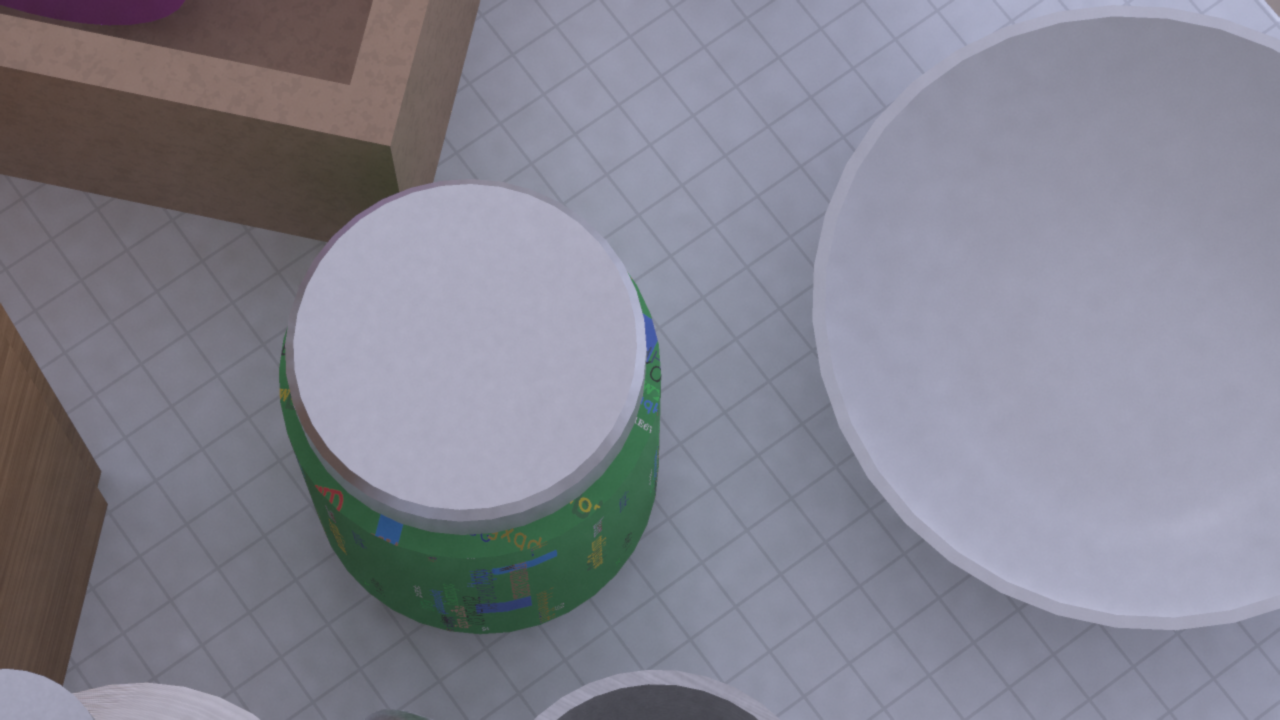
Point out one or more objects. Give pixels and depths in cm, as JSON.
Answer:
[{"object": "jar", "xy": [474, 404], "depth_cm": 64.2}]

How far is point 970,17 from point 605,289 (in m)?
0.17

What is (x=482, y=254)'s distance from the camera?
65.3 cm

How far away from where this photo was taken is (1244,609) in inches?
27.04

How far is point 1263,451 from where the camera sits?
73.7 cm

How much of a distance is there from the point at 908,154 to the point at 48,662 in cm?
23.9

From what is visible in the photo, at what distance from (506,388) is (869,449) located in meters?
0.10

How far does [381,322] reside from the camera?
0.65 meters

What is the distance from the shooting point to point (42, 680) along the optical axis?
0.42 m

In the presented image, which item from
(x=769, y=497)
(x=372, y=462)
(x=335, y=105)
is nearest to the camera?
(x=372, y=462)

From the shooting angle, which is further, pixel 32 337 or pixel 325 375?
pixel 32 337

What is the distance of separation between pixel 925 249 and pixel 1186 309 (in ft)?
0.22

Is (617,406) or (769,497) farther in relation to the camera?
(769,497)

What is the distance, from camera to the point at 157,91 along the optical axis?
2.263ft

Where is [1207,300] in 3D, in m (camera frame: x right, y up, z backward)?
(0.141, 0.015, -0.750)

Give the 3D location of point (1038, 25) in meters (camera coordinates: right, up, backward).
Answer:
(0.097, 0.081, -0.733)

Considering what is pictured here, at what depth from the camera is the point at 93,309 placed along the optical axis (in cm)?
75.3

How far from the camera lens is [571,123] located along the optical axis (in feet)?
2.52
